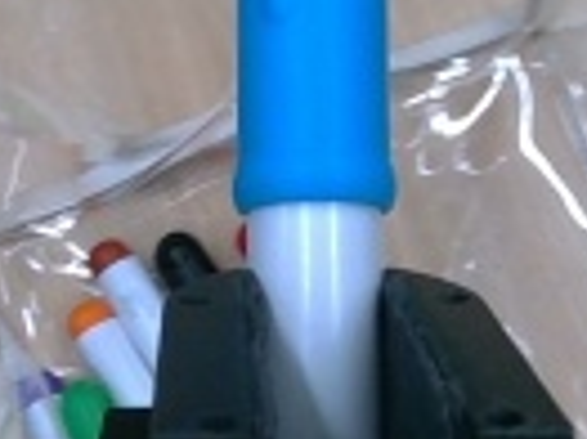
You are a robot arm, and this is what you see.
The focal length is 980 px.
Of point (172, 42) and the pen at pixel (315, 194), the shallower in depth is the pen at pixel (315, 194).
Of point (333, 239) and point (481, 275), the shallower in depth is point (333, 239).
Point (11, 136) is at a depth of 12.3 inches.
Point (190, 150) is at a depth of 12.2 inches.
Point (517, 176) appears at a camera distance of 12.3 inches.
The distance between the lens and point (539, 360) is 11.6 inches.
